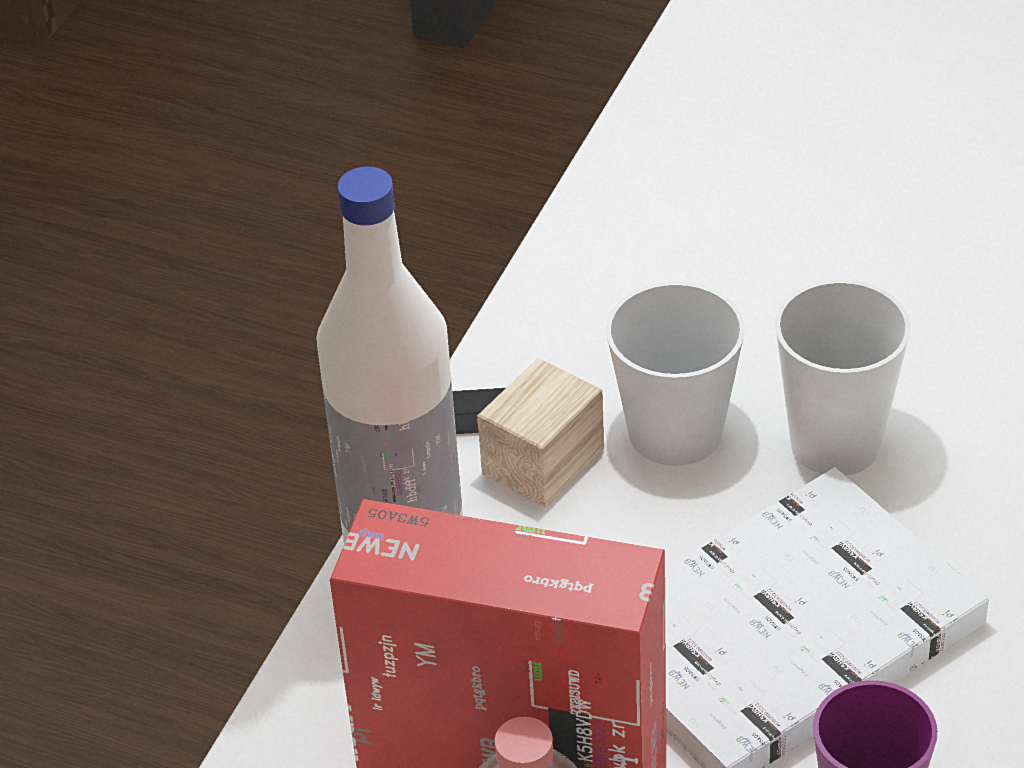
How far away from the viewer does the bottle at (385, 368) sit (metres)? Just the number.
1.51
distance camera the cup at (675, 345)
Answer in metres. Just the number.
1.73
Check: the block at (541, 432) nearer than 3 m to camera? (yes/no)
Yes
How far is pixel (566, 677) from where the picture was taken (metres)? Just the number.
1.40
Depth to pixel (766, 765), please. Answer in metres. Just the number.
1.54
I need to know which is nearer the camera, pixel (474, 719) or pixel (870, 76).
pixel (474, 719)
